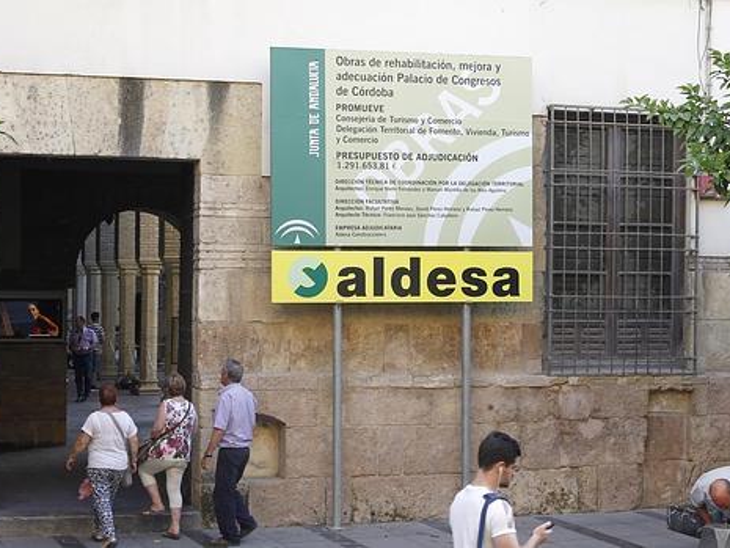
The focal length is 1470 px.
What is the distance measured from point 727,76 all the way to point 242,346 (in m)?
4.83

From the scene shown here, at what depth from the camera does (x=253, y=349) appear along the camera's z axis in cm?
1327

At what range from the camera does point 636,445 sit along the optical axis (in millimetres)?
14246

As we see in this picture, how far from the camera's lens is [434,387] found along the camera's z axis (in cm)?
1370

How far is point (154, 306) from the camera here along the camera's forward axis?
3412 cm

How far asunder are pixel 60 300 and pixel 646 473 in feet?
26.0

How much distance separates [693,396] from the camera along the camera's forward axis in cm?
1443

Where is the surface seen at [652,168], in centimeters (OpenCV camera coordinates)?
(283, -104, 1452)

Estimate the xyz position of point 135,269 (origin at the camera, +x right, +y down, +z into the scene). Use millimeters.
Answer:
(-5492, -113, 35273)

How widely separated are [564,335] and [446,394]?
1.39 m

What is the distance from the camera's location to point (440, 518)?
13.7 meters

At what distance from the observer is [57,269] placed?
61.1 ft

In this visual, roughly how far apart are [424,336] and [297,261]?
1491 millimetres

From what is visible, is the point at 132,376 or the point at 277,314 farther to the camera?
the point at 132,376

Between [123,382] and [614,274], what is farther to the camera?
[123,382]

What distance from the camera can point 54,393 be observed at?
18.6m

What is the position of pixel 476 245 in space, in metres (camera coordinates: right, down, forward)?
(1.03, -0.26, 13.57)

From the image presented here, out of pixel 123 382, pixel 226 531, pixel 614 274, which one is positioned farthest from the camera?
pixel 123 382

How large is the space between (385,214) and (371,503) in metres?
2.65

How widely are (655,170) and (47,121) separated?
590cm

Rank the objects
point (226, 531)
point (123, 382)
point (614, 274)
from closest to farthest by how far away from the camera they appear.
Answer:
point (226, 531) < point (614, 274) < point (123, 382)

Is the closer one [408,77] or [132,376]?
[408,77]

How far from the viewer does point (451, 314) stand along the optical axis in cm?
1381
